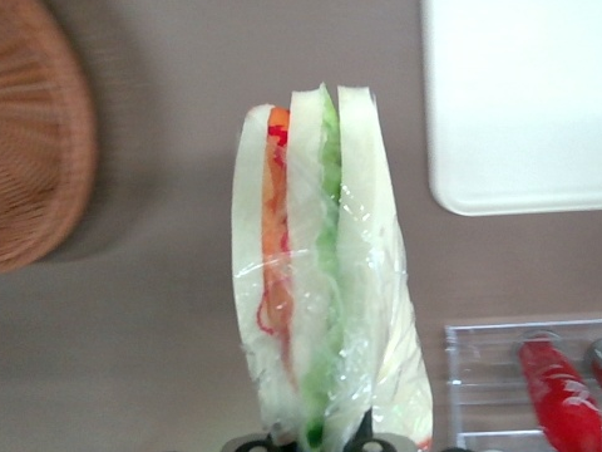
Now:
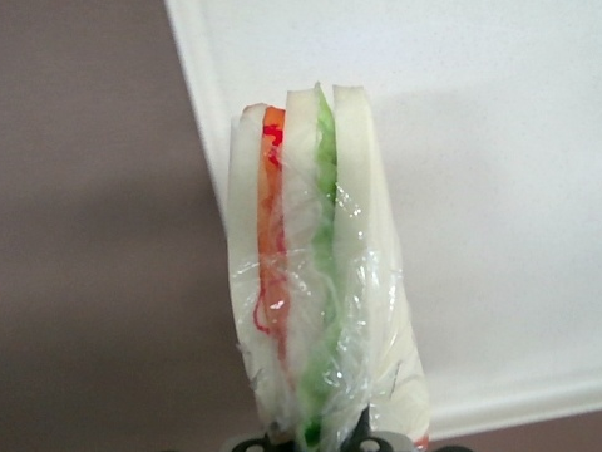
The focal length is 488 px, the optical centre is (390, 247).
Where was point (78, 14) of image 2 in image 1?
out of view
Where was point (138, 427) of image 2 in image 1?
hidden
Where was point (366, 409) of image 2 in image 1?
moved
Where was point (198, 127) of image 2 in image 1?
[428, 3]
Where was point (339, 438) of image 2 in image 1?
moved
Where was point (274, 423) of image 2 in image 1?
on the gripper
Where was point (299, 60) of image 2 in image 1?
out of view
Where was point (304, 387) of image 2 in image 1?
moved
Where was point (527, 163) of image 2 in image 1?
out of view
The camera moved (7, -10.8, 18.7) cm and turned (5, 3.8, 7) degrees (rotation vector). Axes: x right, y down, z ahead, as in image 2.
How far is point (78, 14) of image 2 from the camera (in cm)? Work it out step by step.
Same point in image 1: out of view, so can't triangulate
Depth ≈ 20.8 cm
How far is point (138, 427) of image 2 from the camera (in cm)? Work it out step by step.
Same point in image 1: hidden, so can't triangulate
Depth ≈ 26.7 cm
